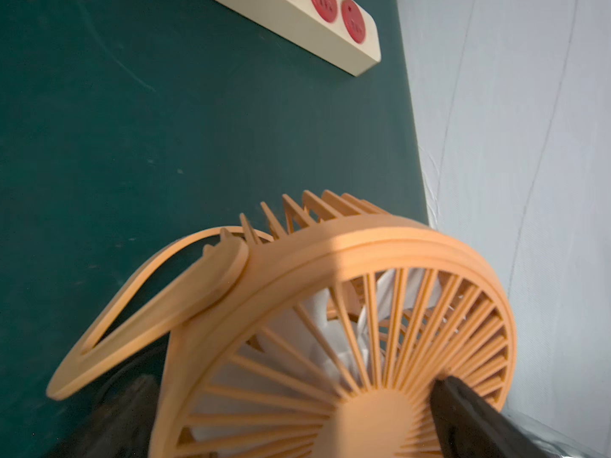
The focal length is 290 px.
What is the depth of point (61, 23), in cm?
13.2
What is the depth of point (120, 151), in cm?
14.4
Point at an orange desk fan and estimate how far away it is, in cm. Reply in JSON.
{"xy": [291, 406], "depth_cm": 8.0}
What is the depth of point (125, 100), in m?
0.15
